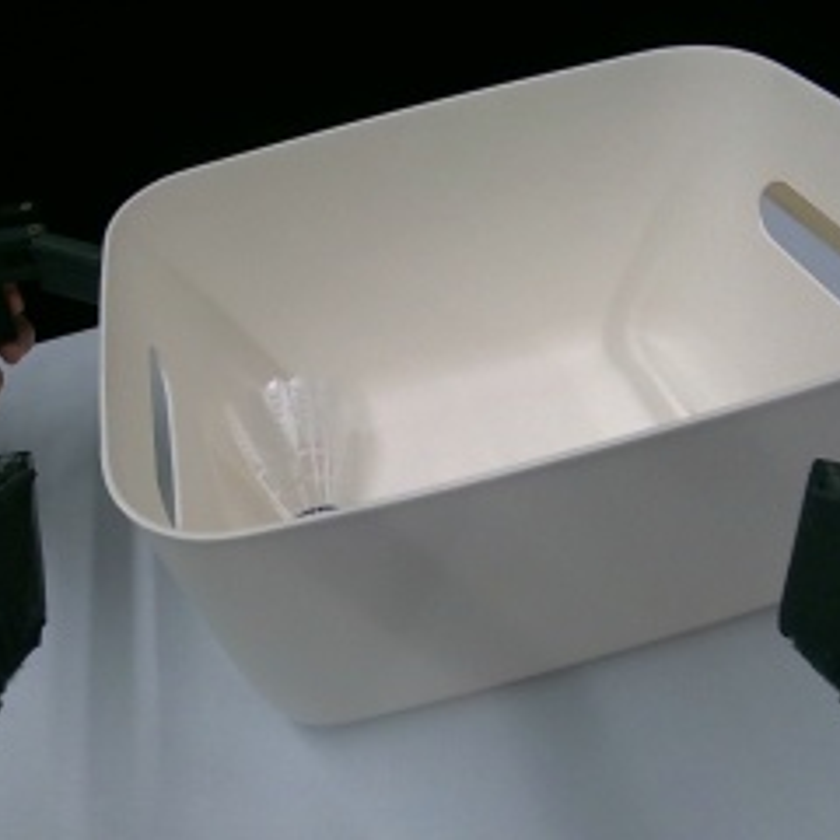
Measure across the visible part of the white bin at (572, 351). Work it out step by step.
Actual size ≈ 22.6 cm
Edges: (501, 85), (656, 638)
Apparent size = √((656 - 501)² + (638 - 85)²) = 574 px
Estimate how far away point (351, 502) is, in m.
0.357
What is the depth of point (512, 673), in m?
0.275
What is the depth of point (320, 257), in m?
0.340
